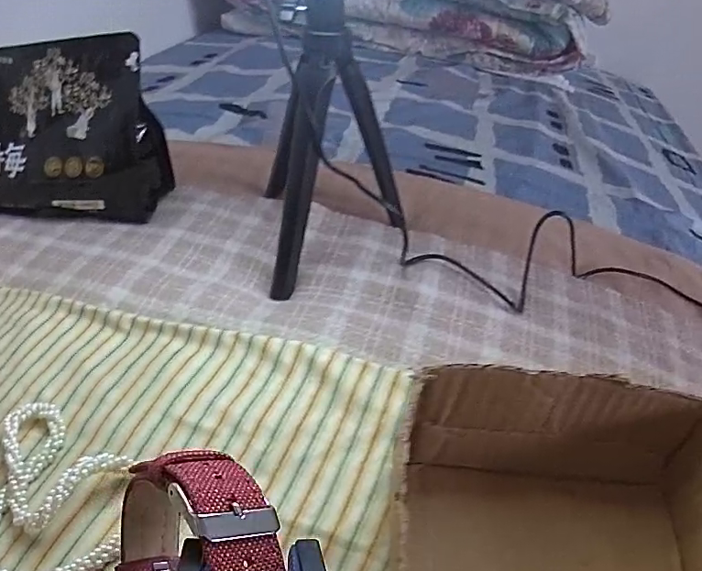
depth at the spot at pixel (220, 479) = 113 millimeters
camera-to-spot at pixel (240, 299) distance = 356 millimeters
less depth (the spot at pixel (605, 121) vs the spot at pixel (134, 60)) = the spot at pixel (134, 60)
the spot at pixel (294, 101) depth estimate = 388 millimeters
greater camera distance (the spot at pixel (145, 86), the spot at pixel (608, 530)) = the spot at pixel (145, 86)
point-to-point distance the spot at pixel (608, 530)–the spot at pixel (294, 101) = 330 millimeters
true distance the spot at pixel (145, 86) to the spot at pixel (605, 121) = 751 millimeters
